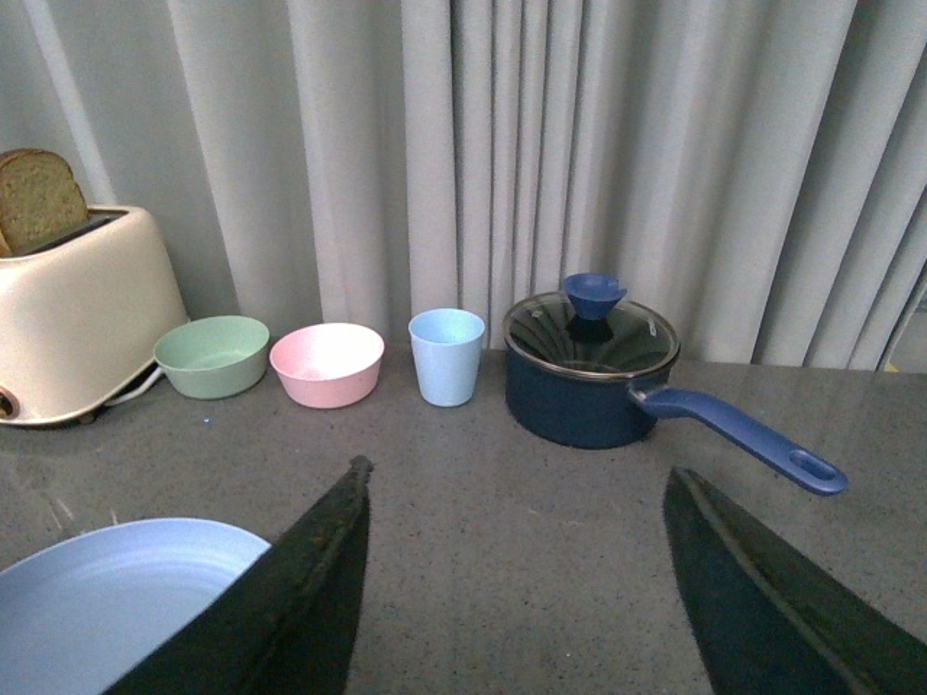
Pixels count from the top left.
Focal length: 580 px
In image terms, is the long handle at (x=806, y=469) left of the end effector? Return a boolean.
False
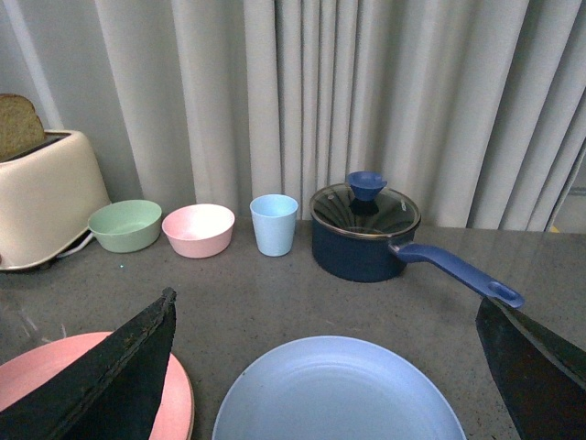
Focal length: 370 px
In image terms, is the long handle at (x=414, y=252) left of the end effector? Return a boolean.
False
